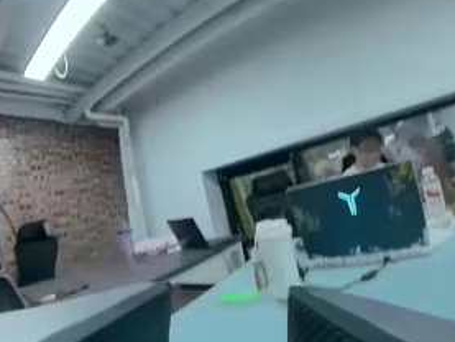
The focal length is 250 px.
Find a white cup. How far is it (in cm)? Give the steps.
Position in the image: (276, 254)
Opposite edges: (255, 263), (296, 255)
Apparent size = √((296 - 255)² + (263 - 255)²) = 42 px
Physical size ≈ 9.0 cm
Distance = focal length × physical size / apparent size = 250 × 9.0 / 42 = 53.6 cm
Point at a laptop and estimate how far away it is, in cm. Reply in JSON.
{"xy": [362, 209], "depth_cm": 59.0}
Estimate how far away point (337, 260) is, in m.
0.63
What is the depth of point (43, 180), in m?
2.09
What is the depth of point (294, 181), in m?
2.16
